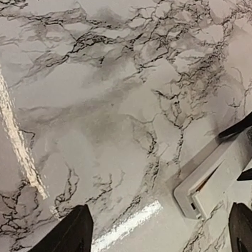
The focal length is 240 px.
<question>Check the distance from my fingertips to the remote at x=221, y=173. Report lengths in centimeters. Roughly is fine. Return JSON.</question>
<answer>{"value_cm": 14}</answer>
